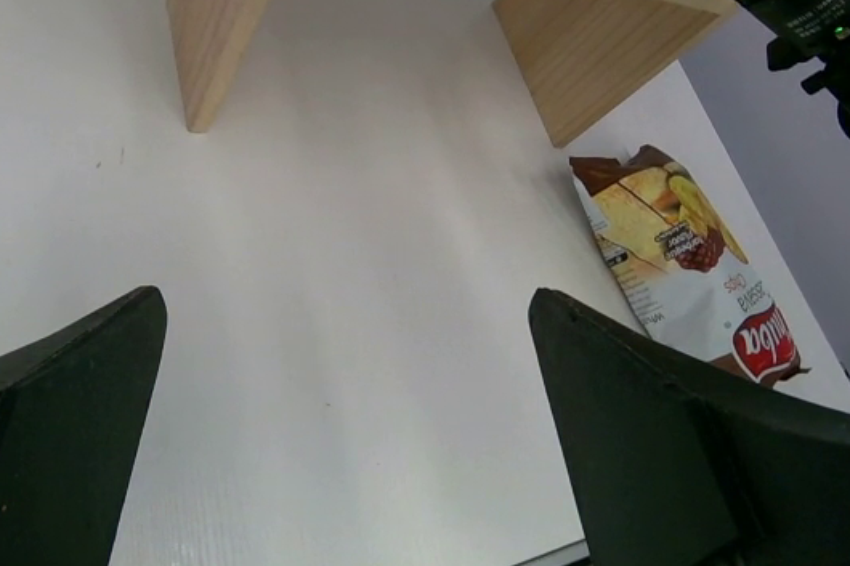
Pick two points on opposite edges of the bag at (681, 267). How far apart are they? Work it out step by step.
Physical size ≈ 11.7 cm
Edge pixels: (629, 301), (732, 236)
Apparent size = √((732 − 629)² + (301 − 236)²) = 122 px
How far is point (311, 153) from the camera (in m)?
0.508
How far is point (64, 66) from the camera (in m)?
0.442
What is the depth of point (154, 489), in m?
0.347
